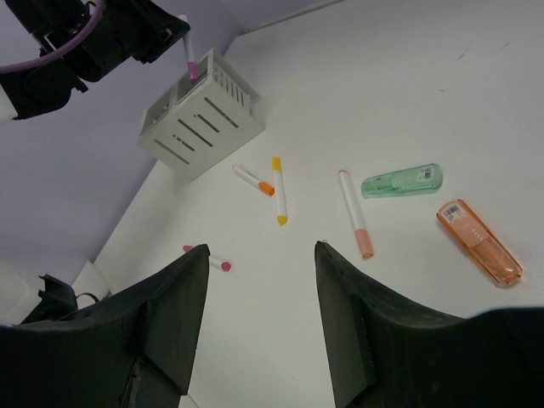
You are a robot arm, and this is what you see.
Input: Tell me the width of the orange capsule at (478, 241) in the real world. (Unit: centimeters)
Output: 2.5 centimeters
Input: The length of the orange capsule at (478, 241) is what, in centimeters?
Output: 8.5 centimeters
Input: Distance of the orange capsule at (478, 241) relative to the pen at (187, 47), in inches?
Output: 19.8 inches
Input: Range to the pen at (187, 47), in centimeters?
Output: 54.4 centimeters
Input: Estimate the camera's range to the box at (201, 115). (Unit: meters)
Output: 0.554 meters
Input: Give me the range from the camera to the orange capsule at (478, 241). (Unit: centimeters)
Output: 27.5 centimeters
